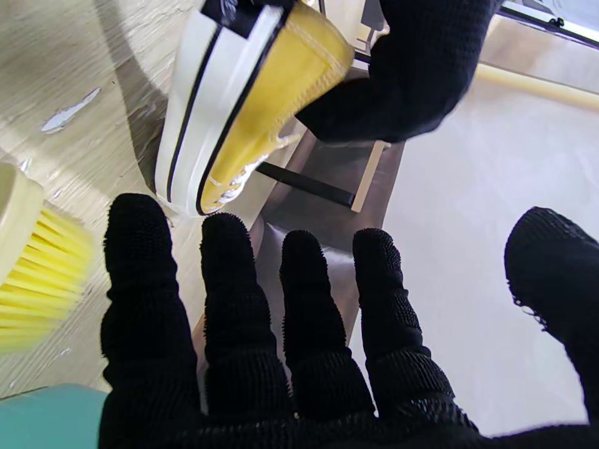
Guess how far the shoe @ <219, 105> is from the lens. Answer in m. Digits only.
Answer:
0.161
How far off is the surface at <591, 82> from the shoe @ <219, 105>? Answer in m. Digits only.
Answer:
1.101
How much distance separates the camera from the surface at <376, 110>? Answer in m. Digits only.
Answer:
0.160
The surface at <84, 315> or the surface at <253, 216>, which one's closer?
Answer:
surface at <84, 315>
